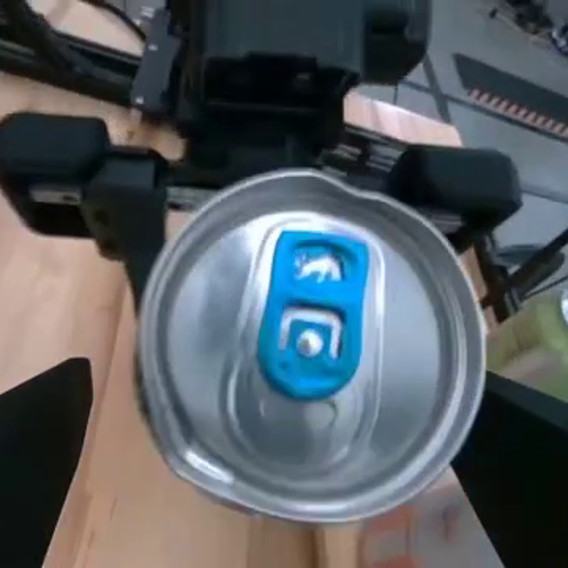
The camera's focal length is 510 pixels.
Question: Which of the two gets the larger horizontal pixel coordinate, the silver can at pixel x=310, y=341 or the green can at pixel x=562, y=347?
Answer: the green can

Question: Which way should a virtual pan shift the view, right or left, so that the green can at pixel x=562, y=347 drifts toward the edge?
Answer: left

